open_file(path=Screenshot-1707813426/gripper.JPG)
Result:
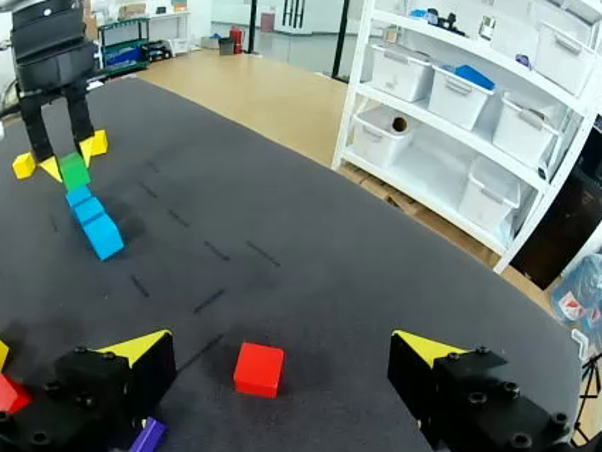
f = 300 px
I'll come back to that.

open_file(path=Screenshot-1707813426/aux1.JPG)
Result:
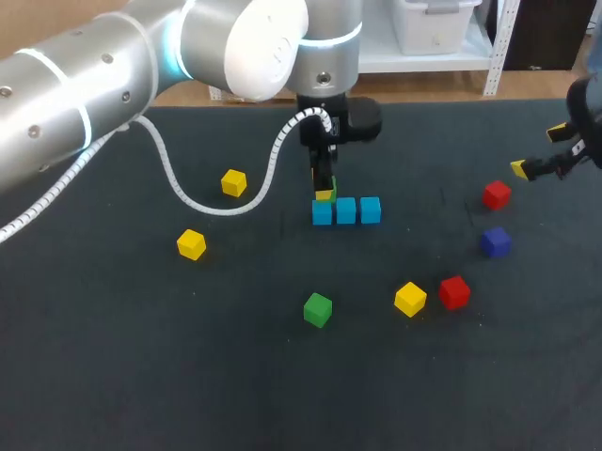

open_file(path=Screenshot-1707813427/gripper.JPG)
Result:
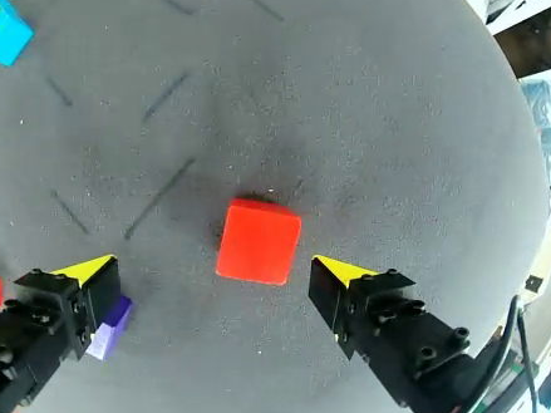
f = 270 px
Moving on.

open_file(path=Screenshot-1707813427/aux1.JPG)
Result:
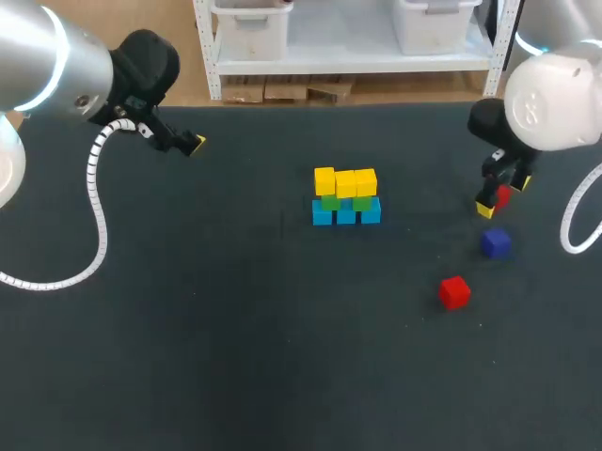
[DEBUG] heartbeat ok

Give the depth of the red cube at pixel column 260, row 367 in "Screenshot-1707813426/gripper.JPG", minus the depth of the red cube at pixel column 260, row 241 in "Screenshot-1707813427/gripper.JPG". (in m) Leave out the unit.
0.08
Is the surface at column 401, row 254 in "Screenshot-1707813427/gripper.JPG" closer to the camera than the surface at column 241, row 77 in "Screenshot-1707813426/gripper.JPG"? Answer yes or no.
Yes.
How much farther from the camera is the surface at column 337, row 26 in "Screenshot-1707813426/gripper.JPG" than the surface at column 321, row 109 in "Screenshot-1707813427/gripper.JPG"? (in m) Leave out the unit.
2.56
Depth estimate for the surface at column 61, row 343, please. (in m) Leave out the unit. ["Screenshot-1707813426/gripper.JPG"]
0.19
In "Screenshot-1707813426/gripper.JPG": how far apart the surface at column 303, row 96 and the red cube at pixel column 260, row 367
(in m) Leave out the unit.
2.63
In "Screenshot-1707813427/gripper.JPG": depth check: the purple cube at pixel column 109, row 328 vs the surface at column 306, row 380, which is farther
surface at column 306, row 380
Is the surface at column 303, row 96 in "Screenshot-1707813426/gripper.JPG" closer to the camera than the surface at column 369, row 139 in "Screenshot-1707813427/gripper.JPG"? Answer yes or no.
No.
